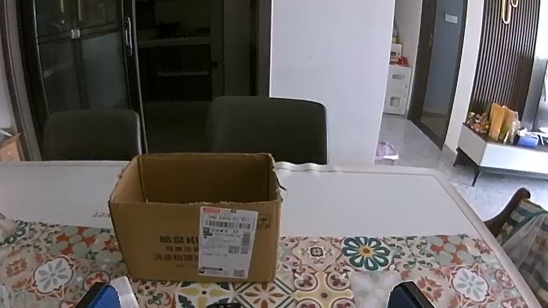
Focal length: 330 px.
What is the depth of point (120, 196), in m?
0.459
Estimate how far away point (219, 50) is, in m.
1.698
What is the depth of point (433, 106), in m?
3.405
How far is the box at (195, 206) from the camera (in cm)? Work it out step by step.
Physical size: about 20.8 cm
Edge pixels: (195, 154), (195, 280)
Size in the image = 280 - 154 = 126 px
Depth = focal length * physical size / size in the image = 330 * 20.8 / 126 = 54.5 cm
